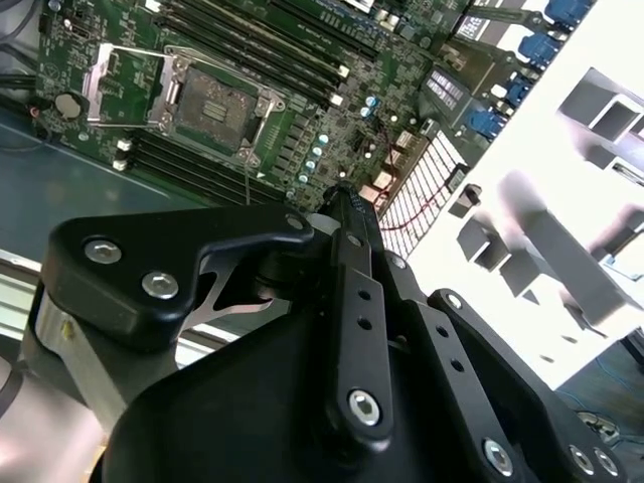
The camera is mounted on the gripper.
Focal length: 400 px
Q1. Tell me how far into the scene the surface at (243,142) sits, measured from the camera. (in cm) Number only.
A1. 34.6

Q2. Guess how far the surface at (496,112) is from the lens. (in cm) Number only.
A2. 21.2

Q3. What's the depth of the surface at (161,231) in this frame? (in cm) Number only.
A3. 8.9

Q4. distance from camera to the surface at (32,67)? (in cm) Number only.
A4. 33.4

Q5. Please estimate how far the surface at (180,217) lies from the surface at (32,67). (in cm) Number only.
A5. 34.8

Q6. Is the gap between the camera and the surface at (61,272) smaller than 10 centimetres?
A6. yes

